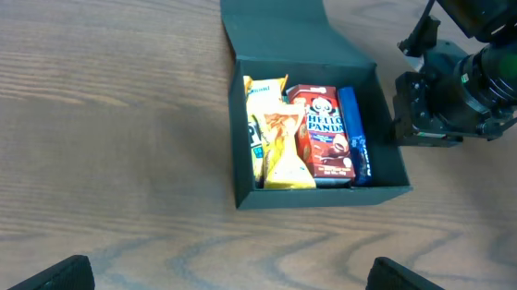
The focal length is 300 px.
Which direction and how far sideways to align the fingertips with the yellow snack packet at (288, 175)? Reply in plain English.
The side-to-side move that centers the gripper on the yellow snack packet at (288, 175) is 2.8 in right.
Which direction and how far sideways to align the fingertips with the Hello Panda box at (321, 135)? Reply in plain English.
The side-to-side move that centers the gripper on the Hello Panda box at (321, 135) is 4.9 in right.
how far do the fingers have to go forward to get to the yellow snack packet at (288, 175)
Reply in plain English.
The remaining forward travel before the fingers are even with the yellow snack packet at (288, 175) is 9.7 in.
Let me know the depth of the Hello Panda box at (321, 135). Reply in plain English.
The distance between the lens and the Hello Panda box at (321, 135) is 15.7 in.
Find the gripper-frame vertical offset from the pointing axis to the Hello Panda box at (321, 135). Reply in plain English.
For the arm to point straight at the Hello Panda box at (321, 135), its up/down shift in the gripper frame is 2.6 in down.
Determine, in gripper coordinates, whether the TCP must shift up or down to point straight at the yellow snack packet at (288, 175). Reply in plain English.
In the gripper frame, pointing straight at the yellow snack packet at (288, 175) requires the gripper to move down.
